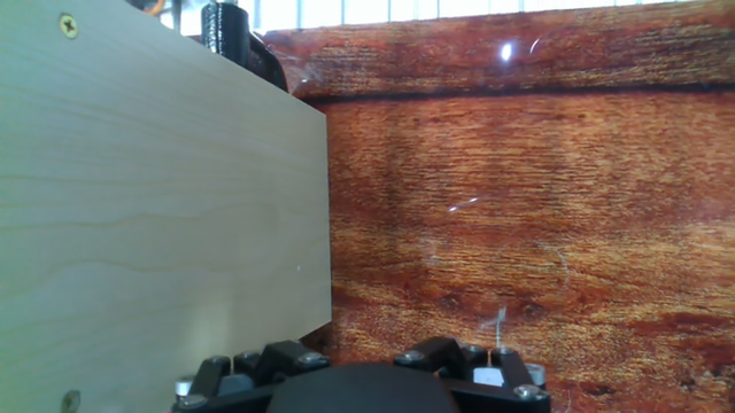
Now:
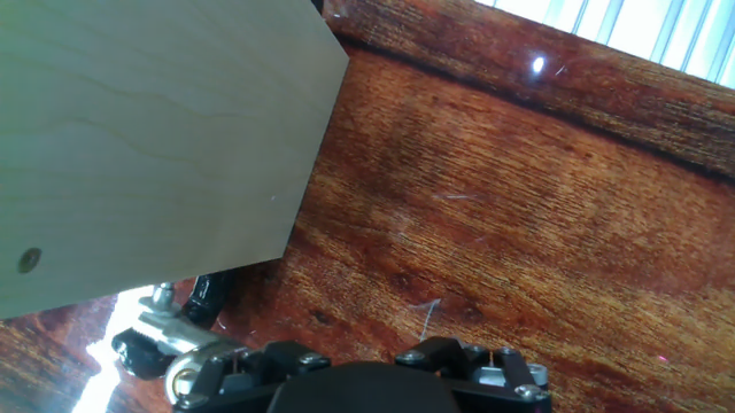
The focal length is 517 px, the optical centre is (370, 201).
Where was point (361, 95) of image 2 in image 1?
[348, 144]
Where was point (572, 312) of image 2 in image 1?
[629, 272]
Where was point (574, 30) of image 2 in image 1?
[521, 7]
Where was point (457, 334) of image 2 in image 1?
[524, 335]
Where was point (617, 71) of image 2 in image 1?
[576, 28]
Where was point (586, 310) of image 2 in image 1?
[641, 265]
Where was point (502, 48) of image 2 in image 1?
[460, 51]
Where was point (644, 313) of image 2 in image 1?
[702, 247]
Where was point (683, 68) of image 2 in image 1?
[639, 2]
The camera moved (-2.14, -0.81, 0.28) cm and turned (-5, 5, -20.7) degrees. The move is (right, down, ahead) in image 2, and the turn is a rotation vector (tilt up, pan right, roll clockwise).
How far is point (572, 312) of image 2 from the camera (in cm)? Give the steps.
Match in image 1: (629, 272)
Lens distortion: small
Corrected for the turn = (629, 272) rotated by (5, -5, 20.7) degrees = (541, 300)
Shift in x = 541 − 572 = -31 px
Pixels from centre = 541 − 370 = 171 px
Depth = (focal length × move right − pixels from centre × move ahead) / shift = (517 × (-2.14) − 171 × 0.28) / (-31) = (-1106.38 − 47.88) / (-31) = -1154.26 / (-31) = 37.2 cm
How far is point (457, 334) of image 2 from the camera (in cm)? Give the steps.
Match in image 1: (524, 335)
Lens distortion: small
Corrected for the turn = (524, 335) rotated by (5, -5, 20.7) degrees = (427, 323)
Shift in x = 427 − 457 = -30 px
Pixels from centre = 427 − 370 = 57 px
Depth = (focal length × move right − pixels from centre × move ahead) / shift = (517 × (-2.14) − 57 × 0.28) / (-30) = (-1106.38 − 15.96) / (-30) = -1122.34 / (-30) = 37.4 cm
